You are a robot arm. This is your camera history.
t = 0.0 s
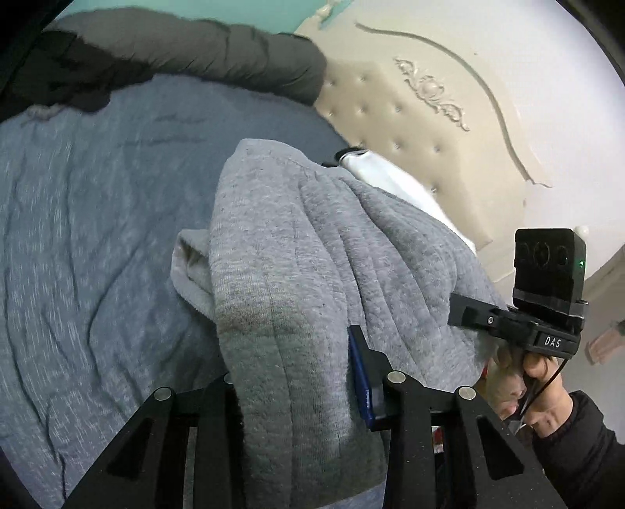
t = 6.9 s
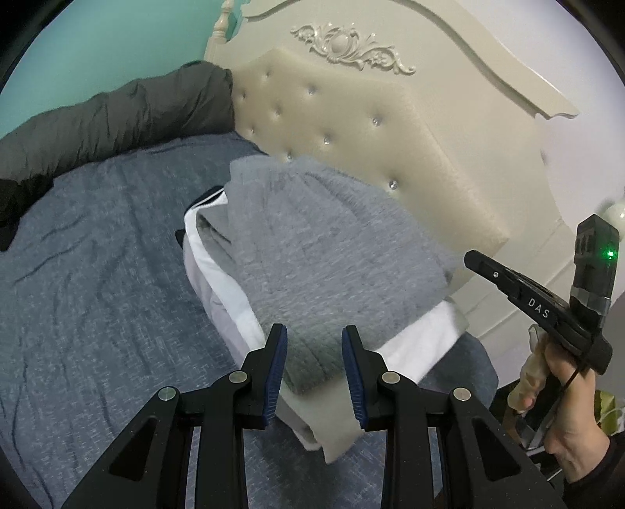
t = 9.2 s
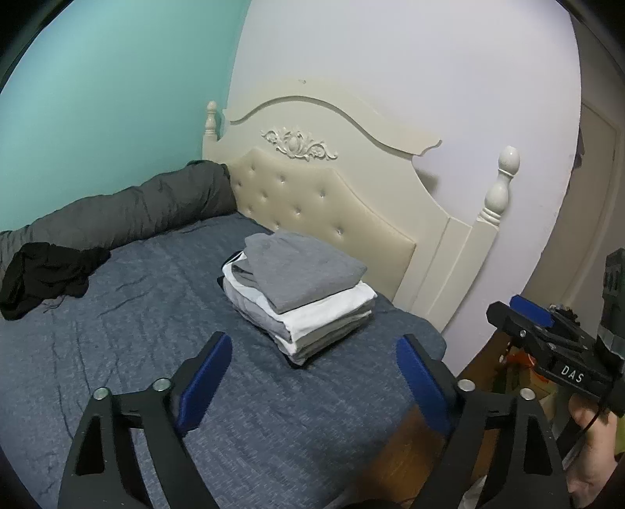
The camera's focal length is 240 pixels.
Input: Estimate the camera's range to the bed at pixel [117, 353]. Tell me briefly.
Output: Maybe 17.8 inches.
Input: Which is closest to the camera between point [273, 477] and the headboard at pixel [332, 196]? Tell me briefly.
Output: I'd say point [273, 477].
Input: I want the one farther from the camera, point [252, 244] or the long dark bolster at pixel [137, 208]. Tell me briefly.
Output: Looks like the long dark bolster at pixel [137, 208].
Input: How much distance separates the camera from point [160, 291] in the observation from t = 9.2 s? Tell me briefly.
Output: Maybe 26.4 inches.
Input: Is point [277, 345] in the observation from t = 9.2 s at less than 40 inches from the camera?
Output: yes
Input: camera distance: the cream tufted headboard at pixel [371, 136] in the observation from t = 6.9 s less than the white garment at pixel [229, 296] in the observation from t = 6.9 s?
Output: no
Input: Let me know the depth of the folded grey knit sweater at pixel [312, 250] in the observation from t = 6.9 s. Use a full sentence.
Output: The camera is 8.1 inches from the folded grey knit sweater at pixel [312, 250] in the observation from t = 6.9 s.
